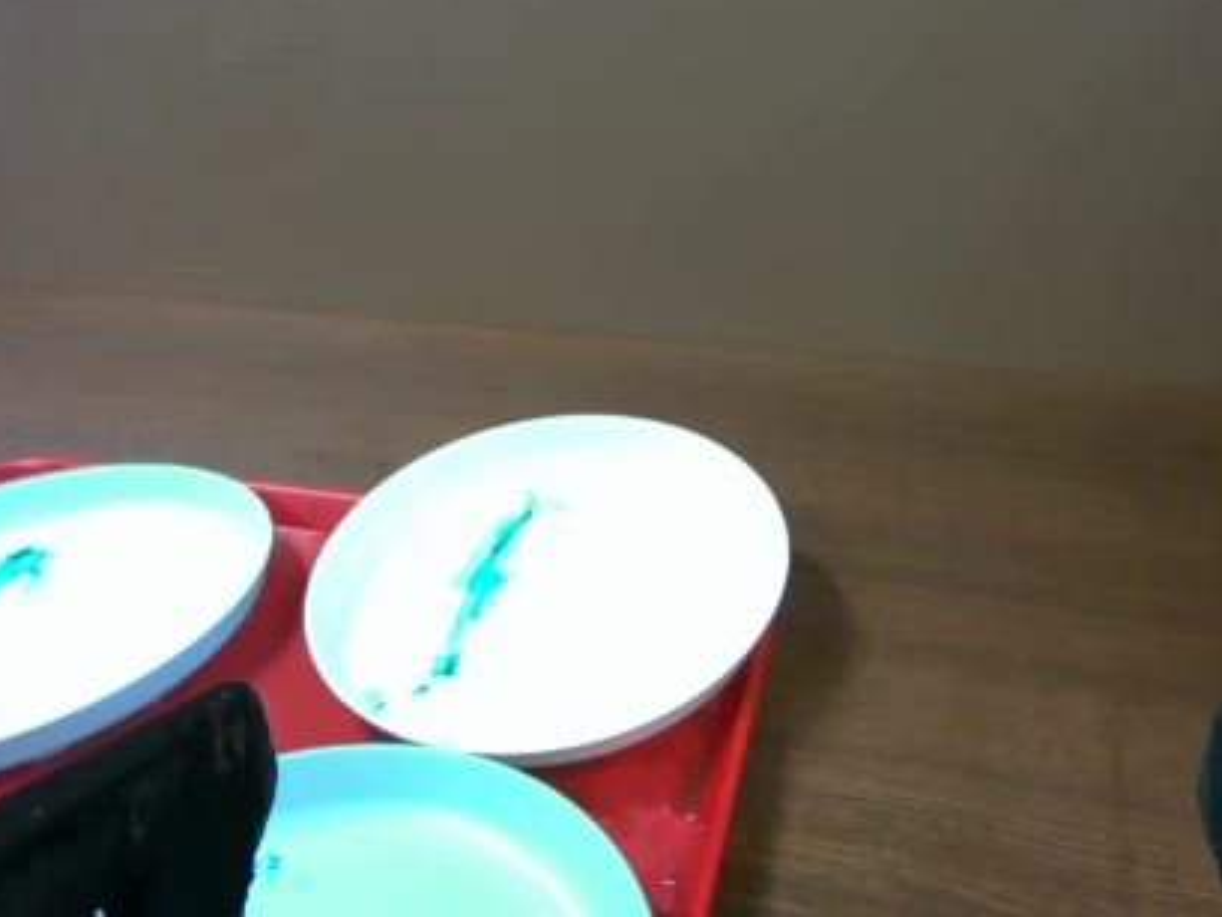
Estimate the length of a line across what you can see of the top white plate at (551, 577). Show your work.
True size ≈ 17.9 cm
Opposite edges: (309, 589), (781, 589)
Size in pixels = 781 - 309 = 472 px
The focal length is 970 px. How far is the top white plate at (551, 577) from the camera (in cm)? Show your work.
Distance = focal length * true size / size in pixels = 970 * 17.9 / 472 = 36.8 cm
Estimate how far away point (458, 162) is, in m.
0.627
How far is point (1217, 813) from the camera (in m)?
0.093
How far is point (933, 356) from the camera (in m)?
0.624
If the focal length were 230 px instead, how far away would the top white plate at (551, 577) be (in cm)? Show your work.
Distance = focal length * true size / size in pixels = 230 * 17.9 / 472 = 8.7 cm
